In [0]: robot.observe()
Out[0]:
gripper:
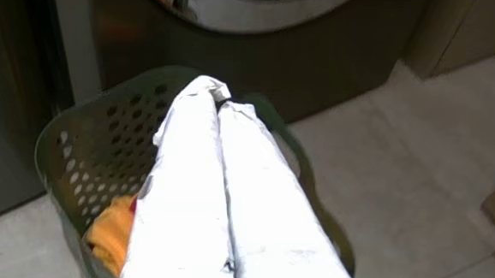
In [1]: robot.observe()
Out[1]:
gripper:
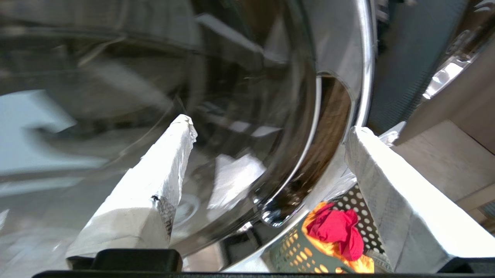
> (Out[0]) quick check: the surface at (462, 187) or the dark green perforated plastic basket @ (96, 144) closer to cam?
The dark green perforated plastic basket @ (96, 144).
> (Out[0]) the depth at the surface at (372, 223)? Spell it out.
One hundred one centimetres.
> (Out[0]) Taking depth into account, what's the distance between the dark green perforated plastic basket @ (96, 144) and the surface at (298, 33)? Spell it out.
Thirty-six centimetres.
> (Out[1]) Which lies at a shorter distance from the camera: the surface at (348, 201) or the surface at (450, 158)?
The surface at (348, 201).
